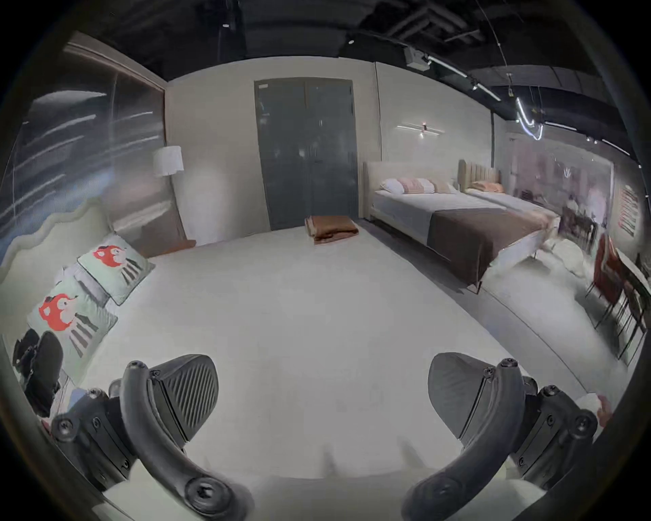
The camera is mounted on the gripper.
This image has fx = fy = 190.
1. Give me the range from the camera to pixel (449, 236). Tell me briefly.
147 centimetres.
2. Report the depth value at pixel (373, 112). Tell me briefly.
Close to 239 centimetres.
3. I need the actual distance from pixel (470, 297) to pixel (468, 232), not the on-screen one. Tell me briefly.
Best guess: 54 centimetres.
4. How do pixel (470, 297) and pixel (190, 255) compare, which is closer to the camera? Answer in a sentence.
Pixel (190, 255) is nearer.
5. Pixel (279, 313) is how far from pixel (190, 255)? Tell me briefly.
Straight line: 90 centimetres.
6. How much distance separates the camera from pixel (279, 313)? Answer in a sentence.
It's about 59 centimetres away.
